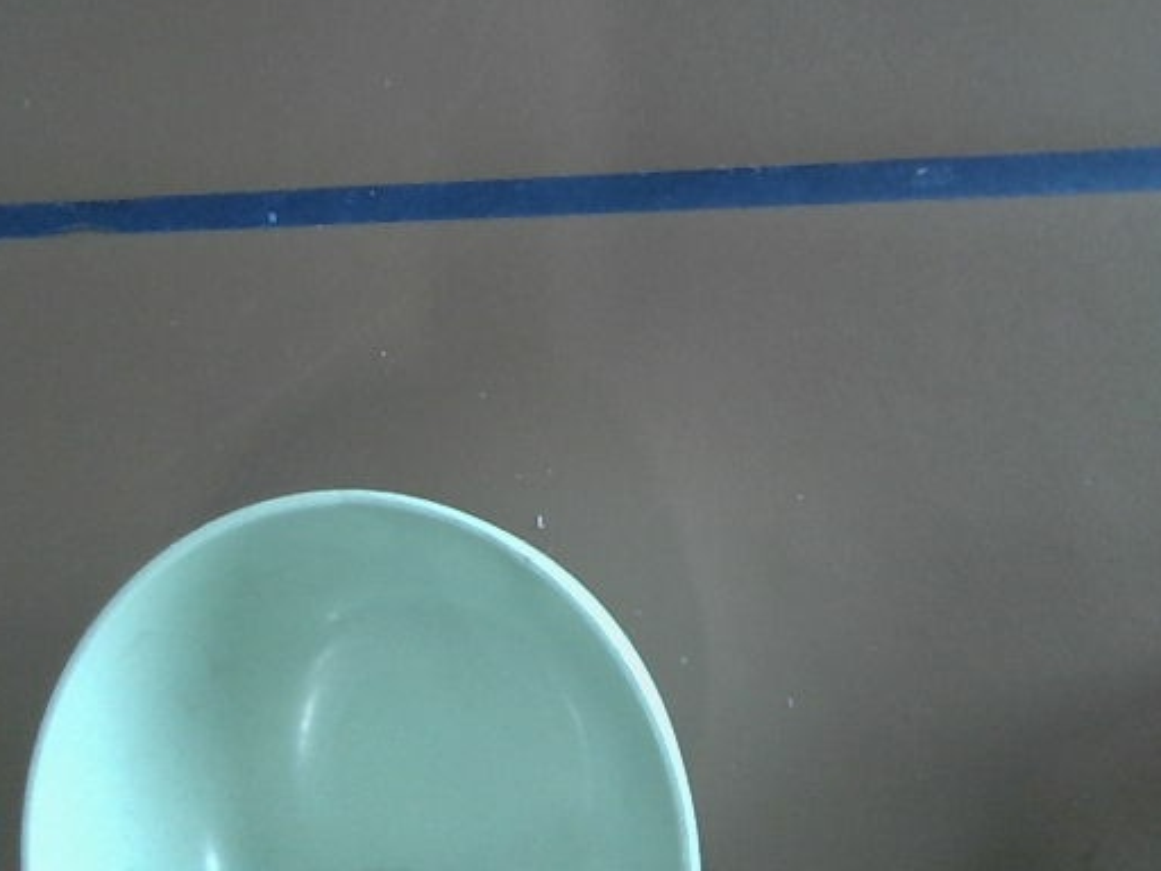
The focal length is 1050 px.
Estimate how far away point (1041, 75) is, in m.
0.24
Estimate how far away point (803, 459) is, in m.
0.24
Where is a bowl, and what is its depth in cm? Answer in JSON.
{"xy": [352, 679], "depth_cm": 24.5}
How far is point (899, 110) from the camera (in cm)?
24.8
